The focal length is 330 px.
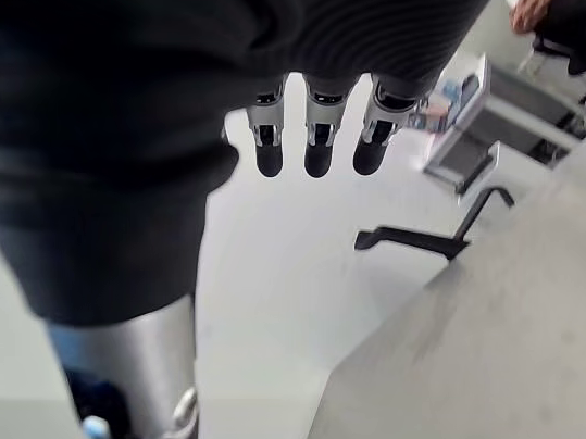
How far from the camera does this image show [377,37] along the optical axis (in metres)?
0.073

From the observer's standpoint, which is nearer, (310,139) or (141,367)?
(141,367)

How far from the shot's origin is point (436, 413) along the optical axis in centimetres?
41.7

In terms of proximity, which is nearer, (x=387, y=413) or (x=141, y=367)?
(x=141, y=367)

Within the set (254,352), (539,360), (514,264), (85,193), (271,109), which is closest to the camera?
(85,193)

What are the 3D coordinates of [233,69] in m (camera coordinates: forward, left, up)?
(0.057, 0.010, 0.026)

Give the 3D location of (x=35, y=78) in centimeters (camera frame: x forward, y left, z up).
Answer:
(4.4, 3.5, 1.9)

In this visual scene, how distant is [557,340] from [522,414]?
3.07 inches

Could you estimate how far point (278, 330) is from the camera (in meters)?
0.898

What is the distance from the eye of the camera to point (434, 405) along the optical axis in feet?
1.413

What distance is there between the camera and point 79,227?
53 millimetres

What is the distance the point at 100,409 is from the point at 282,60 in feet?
0.284

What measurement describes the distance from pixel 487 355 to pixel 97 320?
1.494 feet

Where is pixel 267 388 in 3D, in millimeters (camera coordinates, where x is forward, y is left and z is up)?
(805, 63, -428)

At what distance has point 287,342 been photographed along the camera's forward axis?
882mm

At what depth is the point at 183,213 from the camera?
6.0 cm

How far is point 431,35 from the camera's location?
74mm

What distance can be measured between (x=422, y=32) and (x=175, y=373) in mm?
91

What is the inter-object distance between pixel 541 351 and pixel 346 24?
39.0cm

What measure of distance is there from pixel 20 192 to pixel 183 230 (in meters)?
0.026

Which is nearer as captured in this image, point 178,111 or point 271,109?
point 178,111

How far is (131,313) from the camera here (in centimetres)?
6.1

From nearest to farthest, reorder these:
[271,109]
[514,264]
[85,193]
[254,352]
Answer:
1. [85,193]
2. [271,109]
3. [514,264]
4. [254,352]
